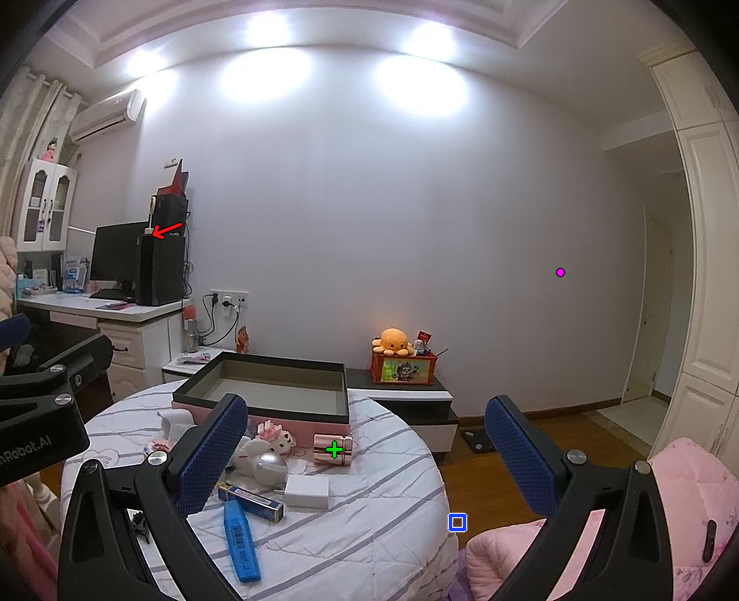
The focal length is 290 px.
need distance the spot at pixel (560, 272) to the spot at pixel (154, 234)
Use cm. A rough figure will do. 253
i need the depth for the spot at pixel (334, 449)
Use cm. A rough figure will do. 34
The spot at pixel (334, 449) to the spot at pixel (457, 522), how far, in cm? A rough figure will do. 99
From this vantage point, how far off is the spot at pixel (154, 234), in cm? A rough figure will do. 109
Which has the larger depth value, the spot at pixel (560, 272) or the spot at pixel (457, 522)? spot at pixel (560, 272)
